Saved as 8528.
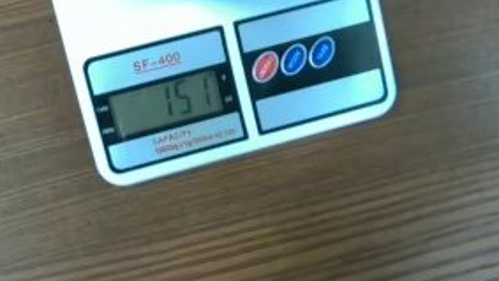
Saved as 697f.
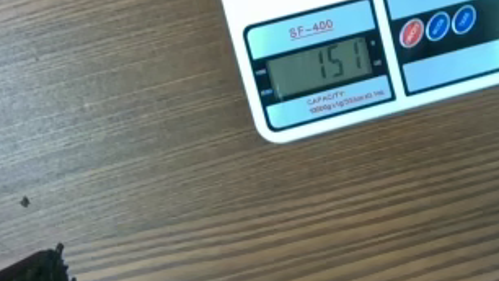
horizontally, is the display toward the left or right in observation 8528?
left
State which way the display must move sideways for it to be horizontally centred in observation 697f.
left
